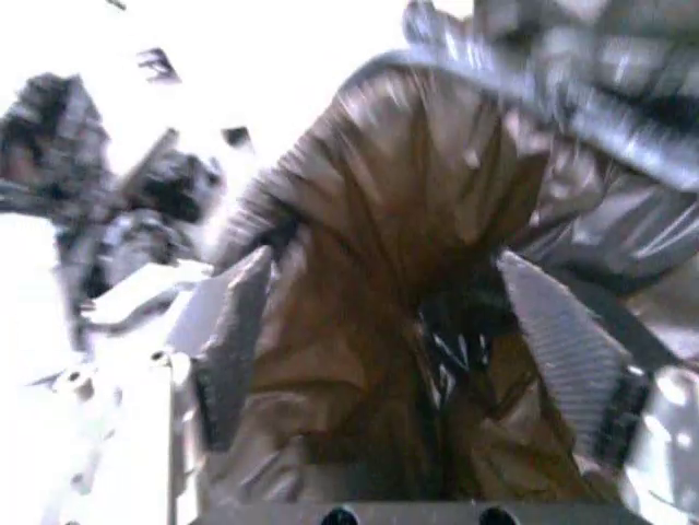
The estimated depth of point x=27, y=230 from the camera is 729 mm.
Measured point to point, point x=55, y=268 and point x=27, y=230 are 78 mm apart.
Point x=116, y=49 and point x=80, y=165 are 363 mm apart.
The distance of point x=225, y=149 from point x=141, y=106 is about 262 mm.
